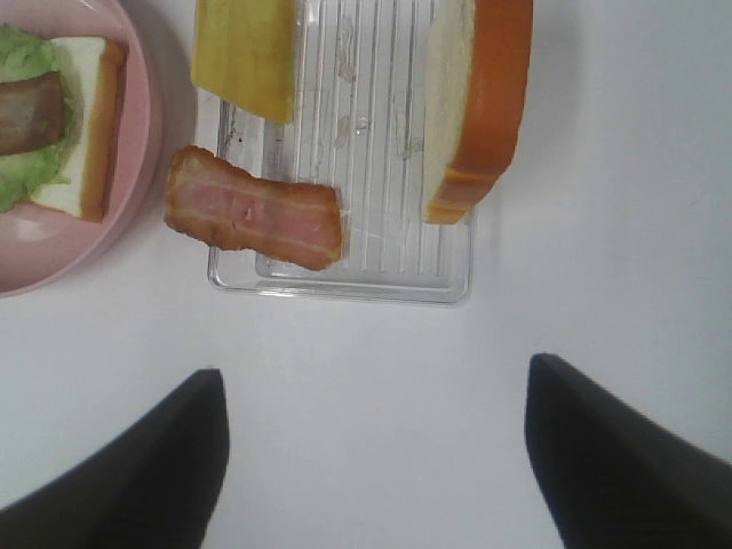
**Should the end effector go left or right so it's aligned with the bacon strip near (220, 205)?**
Left.

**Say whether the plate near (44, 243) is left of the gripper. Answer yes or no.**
Yes.

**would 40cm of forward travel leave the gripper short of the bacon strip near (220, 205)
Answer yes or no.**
No.

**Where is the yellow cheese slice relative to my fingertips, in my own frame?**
6.3cm to the left, then 7.6cm up, then 22.6cm forward.

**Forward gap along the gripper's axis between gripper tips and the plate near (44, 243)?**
24.0cm.

